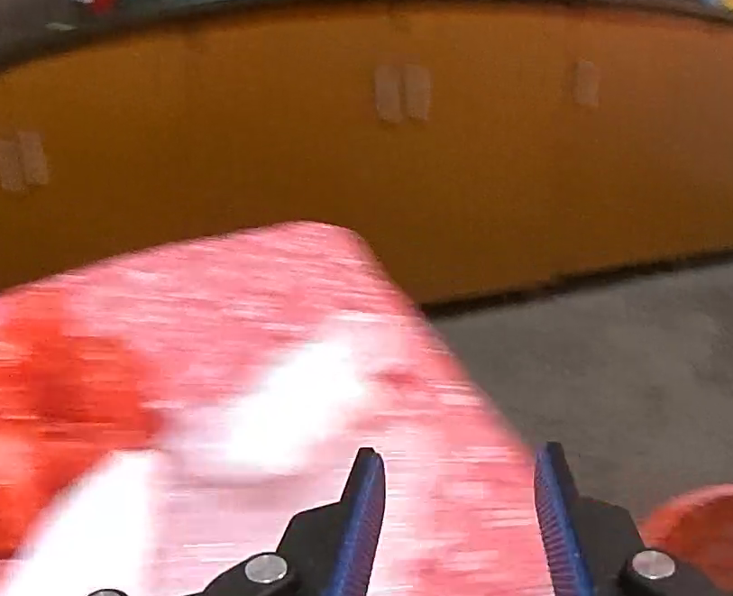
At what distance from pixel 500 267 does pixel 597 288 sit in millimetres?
330

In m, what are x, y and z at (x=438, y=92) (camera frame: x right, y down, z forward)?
(0.133, -0.412, 1.054)

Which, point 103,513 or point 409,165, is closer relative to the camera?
point 103,513

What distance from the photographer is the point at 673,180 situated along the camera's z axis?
4.125 feet

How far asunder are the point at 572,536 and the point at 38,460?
0.861 ft

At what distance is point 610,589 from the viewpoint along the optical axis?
0.07 meters

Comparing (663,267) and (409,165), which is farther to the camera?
(663,267)

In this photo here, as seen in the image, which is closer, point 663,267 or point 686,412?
point 686,412

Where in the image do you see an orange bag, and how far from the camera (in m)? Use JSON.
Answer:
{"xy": [13, 449], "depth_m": 0.236}

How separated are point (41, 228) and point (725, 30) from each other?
5.398 feet

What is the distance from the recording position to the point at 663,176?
49.02 inches

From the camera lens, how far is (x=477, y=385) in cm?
111.7

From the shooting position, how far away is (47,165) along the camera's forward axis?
947 mm

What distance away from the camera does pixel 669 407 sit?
3.222ft

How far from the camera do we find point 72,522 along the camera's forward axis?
0.21 meters

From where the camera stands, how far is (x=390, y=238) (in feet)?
3.90

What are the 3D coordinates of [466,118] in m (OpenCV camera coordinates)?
(0.197, -0.371, 1.091)

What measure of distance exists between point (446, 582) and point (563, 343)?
109.0cm
